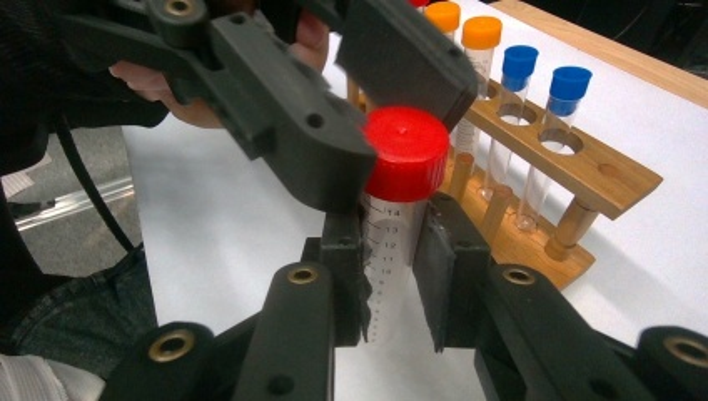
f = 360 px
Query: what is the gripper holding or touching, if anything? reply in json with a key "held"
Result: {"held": "clear graduated tube with a red cap"}
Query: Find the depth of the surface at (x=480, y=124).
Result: The depth is 21.3 cm.
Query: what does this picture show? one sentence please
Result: dark gripper jaws are around a clear tube with a red cap, with a wooden rack of other capped tubes behind it on a white surface.
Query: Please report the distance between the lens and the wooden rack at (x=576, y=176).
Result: That's 17.5 cm.
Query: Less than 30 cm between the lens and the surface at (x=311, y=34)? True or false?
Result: True.
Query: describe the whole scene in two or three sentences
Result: a clear tube with a red cap and printed markings stands between the dark jaws of a gripper, while another dark gripper reaches in from the upper left near the cap. behind it, a wooden rack holds tubes with orange and blue caps on a white surface. part of a person's hand and dark clothing can be seen on the left.
